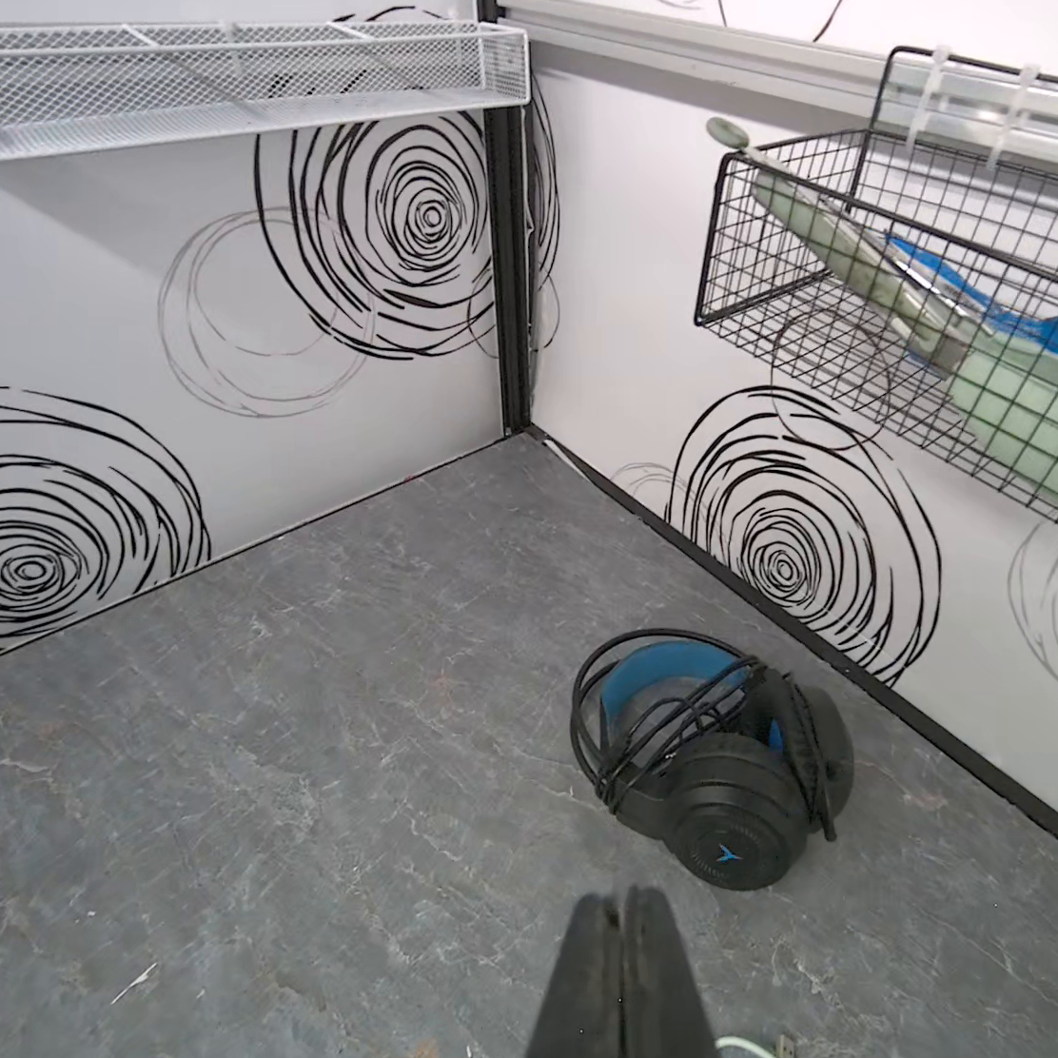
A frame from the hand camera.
Input: Starting from the centre of the picture, which direction leads toward the ear cup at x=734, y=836, right or left?
Output: right
Input: If the ear cup were shoved to the right across the picture, would it head toward the middle or the edge?
Output: the edge
